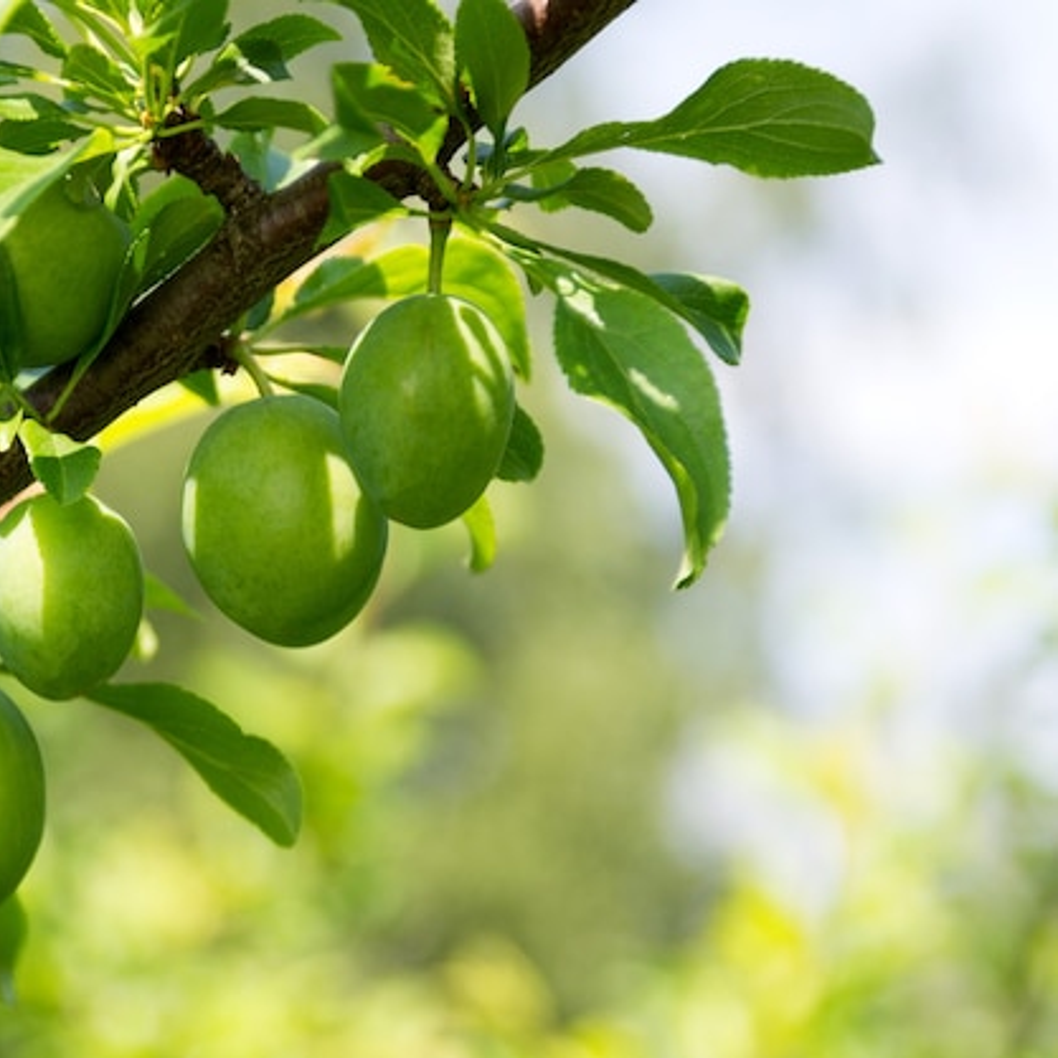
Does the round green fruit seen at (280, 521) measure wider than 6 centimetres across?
nope
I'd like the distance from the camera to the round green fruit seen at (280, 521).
The round green fruit seen at (280, 521) appears at a camera distance of 39.7 centimetres.
